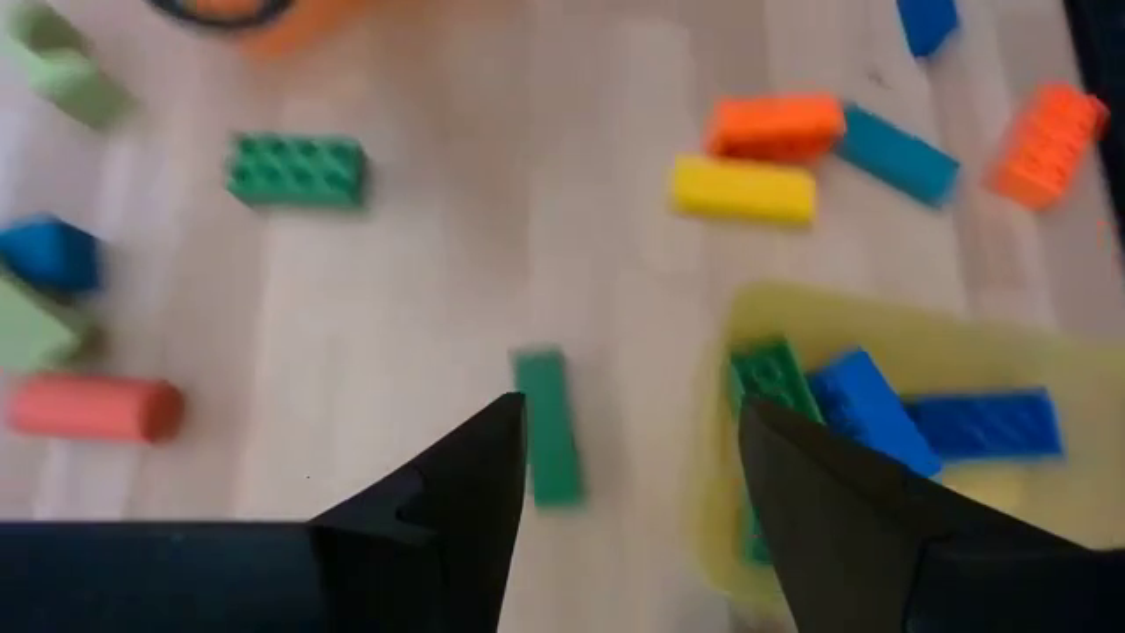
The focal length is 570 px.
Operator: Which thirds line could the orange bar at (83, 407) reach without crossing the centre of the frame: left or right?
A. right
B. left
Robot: B
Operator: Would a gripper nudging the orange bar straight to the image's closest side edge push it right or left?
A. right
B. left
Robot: B
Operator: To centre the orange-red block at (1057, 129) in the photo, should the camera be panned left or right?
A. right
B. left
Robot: A
